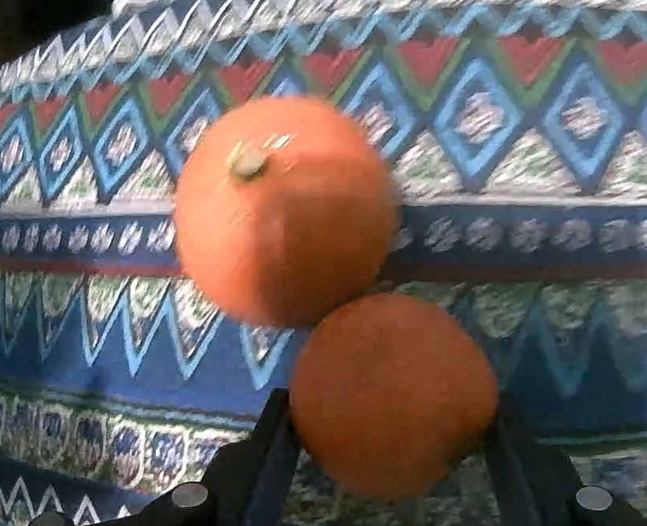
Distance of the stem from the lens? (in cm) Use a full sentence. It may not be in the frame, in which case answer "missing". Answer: The stem is at a depth of 11.4 centimeters.
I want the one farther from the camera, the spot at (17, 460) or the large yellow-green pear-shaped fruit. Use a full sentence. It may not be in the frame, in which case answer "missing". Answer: missing
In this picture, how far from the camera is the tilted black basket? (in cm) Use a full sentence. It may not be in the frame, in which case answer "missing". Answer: missing
